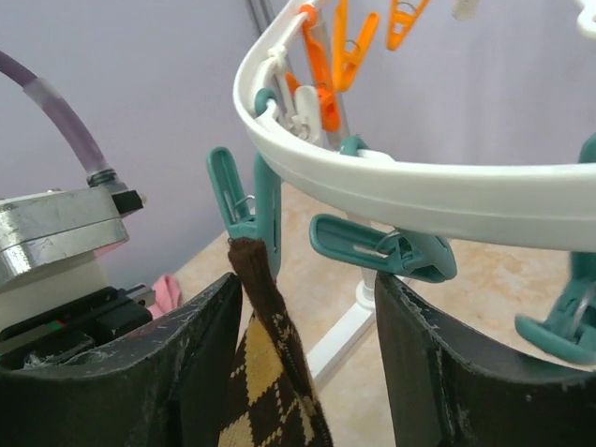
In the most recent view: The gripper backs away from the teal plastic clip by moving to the left.
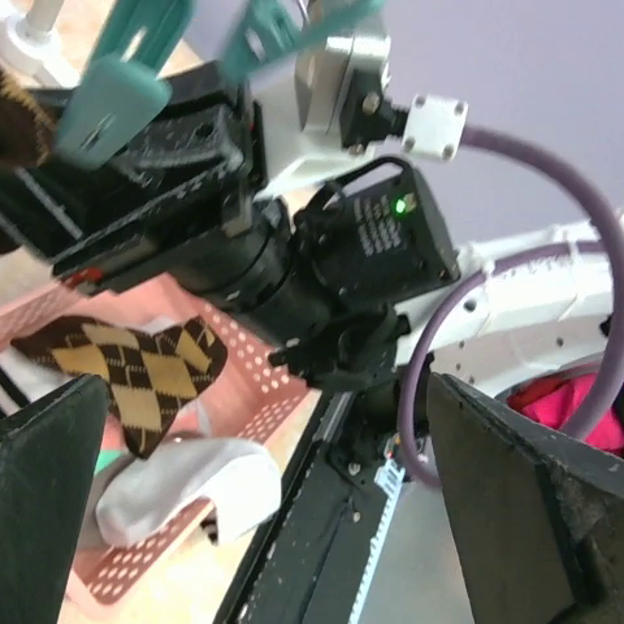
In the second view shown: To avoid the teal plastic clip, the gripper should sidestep right.
